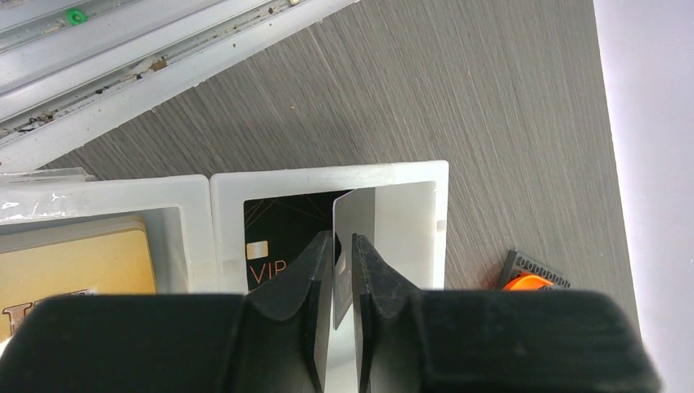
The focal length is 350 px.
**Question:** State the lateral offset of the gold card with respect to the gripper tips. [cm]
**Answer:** 10.2 cm left

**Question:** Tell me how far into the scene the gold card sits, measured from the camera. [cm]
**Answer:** 14.7 cm

